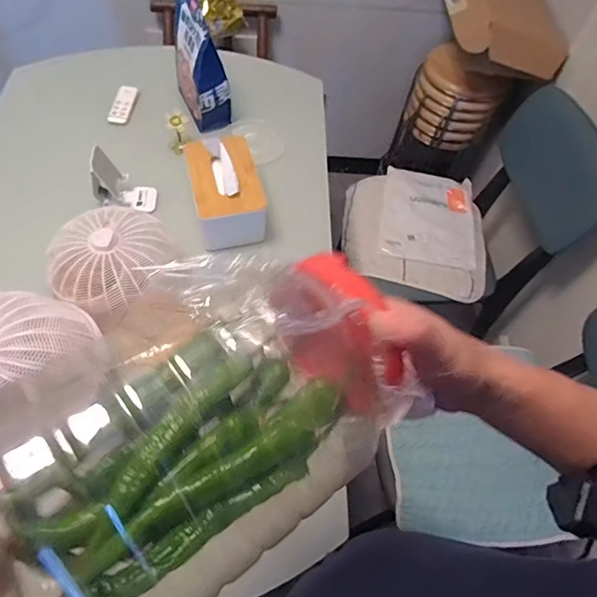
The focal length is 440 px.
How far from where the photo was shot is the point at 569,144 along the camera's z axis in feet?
3.31

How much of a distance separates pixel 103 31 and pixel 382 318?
6.570ft

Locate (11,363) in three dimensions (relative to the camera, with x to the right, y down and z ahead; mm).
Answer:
(-376, 86, 540)

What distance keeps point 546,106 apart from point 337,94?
1235mm

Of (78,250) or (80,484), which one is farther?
(78,250)

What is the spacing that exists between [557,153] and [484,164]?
0.70m

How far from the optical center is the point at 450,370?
291mm

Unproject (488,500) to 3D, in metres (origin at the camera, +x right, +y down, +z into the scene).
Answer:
(0.396, 0.427, 0.931)

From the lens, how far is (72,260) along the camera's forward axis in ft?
2.29

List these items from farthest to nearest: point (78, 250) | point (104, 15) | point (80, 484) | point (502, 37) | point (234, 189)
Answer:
point (104, 15), point (502, 37), point (234, 189), point (78, 250), point (80, 484)

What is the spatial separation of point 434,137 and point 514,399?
152.9cm

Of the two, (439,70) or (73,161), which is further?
(439,70)

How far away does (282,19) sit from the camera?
2070 mm

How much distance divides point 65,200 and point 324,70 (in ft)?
4.99

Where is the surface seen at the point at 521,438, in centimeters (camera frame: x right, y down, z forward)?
(17.1, 10.9, 34.8)

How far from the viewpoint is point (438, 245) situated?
1344 millimetres

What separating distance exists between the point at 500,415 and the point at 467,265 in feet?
3.39

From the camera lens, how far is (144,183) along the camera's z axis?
0.95 m

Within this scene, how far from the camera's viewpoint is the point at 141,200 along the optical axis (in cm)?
91.8

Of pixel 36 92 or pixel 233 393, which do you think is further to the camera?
pixel 36 92

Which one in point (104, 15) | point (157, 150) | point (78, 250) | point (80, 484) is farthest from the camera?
point (104, 15)

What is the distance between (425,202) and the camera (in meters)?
1.41

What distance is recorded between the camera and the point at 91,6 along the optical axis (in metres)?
1.69
